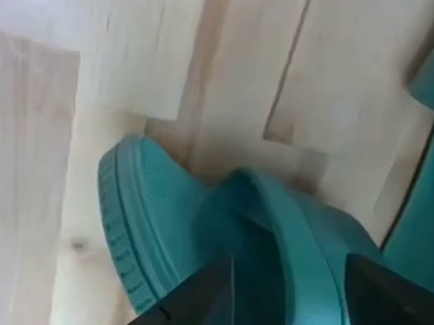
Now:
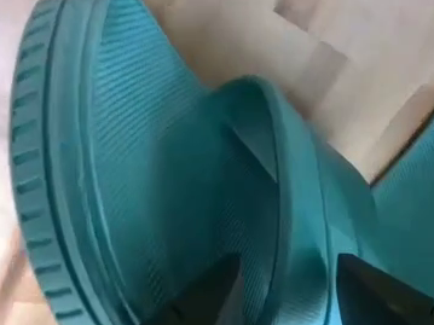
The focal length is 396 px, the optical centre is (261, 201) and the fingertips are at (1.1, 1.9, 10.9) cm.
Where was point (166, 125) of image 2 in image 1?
[193, 217]
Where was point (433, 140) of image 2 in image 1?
[423, 192]
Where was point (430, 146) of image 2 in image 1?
[423, 196]
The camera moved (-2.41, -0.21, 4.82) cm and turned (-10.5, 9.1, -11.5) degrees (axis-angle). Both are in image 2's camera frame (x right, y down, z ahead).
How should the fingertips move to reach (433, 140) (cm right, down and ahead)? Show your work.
Match in image 1: (423, 192)
Lens distortion: small
Without the rotation = (423, 192) rotated by (10.5, -9.1, 11.5) degrees = (361, 146)
Shift in x = 361 − 433 = -72 px
Pixels from centre = 361 − 261 = 100 px
Depth = (focal length × move right − pixels from centre × move ahead) ÷ shift = (396 × (-2.41) − 100 × 4.82) ÷ (-72) = (-954.36 − 482) ÷ (-72) = -1436.36 ÷ (-72) = 19.9 cm
Right of the camera = (x − centre x) × depth ÷ focal length = (433 − 261) × 19.9 ÷ 396 = 8.6 cm
Down from the camera = (y − centre y) × depth ÷ focal length = (140 − 201) × 19.9 ÷ 396 = -3.1 cm
From the fingertips = (right, down, depth) − fingertips = (8.6, -3.1, 19.9) − (1.1, 1.9, 10.9) = (7.5, -5.0, 9.0) cm
If I closed now, would that point be between the fingertips? no
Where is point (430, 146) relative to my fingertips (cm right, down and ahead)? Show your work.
Match in image 1: (423, 196)
Lens distortion: small
Without the rotation = (423, 196) rotated by (10.5, -9.1, 11.5) degrees = (360, 150)
Shift in x = 360 − 430 = -70 px
Pixels from centre = 360 − 261 = 99 px
Depth = (focal length × move right − pixels from centre × move ahead) ÷ shift = (396 × (-2.41) − 99 × 4.82) ÷ (-70) = (-954.36 − 477.18) ÷ (-70) = -1431.54 ÷ (-70) = 20.5 cm
Right of the camera = (x − centre x) × depth ÷ focal length = (430 − 261) × 20.5 ÷ 396 = 8.7 cm
Down from the camera = (y − centre y) × depth ÷ focal length = (146 − 201) × 20.5 ÷ 396 = -2.8 cm
From the fingertips = (right, down, depth) − fingertips = (8.7, -2.8, 20.5) − (1.1, 1.9, 10.9) = (7.6, -4.7, 9.6) cm
If I closed now, would that point be between the fingertips? no
